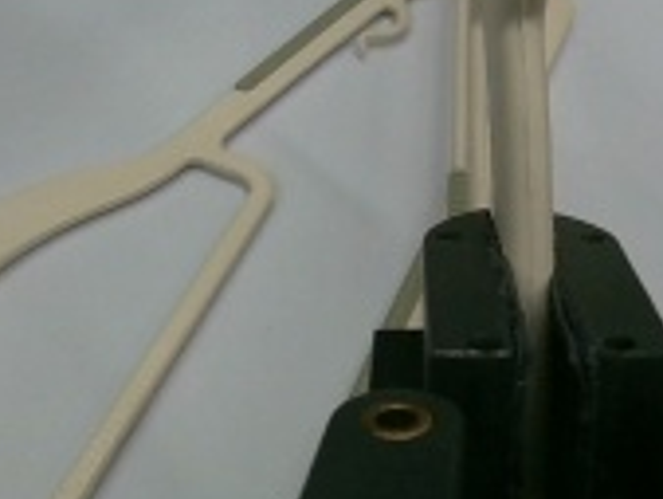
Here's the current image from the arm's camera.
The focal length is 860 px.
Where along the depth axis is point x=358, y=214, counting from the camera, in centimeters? 24.1
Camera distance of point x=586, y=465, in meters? 0.076
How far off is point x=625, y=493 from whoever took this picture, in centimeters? 7.6
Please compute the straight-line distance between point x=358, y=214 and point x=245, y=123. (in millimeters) 45
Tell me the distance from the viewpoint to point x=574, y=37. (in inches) 11.7
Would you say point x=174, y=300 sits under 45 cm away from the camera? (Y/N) Y
